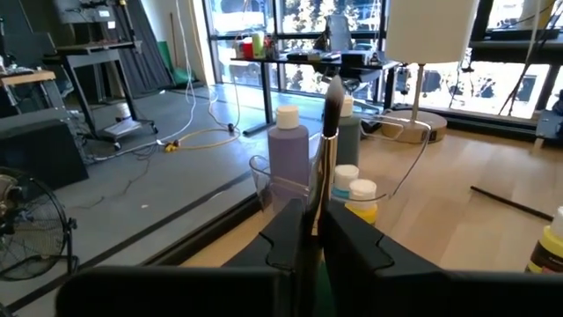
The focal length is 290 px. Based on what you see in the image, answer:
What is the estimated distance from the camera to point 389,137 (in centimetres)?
65.3

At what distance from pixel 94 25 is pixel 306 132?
335.8 cm

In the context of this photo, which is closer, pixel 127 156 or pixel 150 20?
pixel 127 156

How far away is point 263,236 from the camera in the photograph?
2.88 inches

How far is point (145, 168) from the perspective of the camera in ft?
7.949

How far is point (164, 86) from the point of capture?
4735mm

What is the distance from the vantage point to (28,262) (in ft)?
4.627

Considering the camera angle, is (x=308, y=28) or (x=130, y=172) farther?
(x=308, y=28)

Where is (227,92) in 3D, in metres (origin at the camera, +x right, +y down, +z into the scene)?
(-0.918, -1.120, 4.604)

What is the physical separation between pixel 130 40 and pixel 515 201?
3.240 m

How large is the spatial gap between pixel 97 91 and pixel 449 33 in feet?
12.652

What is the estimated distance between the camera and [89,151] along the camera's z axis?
2727mm

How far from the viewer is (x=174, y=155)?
8.632 feet

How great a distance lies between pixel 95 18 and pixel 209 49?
227.7 centimetres

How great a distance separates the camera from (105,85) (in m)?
3.392

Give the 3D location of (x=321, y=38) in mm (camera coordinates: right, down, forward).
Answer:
(438, -1441, 3326)

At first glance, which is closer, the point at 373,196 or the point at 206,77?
the point at 373,196

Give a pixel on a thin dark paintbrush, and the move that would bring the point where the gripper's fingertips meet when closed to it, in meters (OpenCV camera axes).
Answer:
[328,132], offset (0.003, -0.027, -0.027)
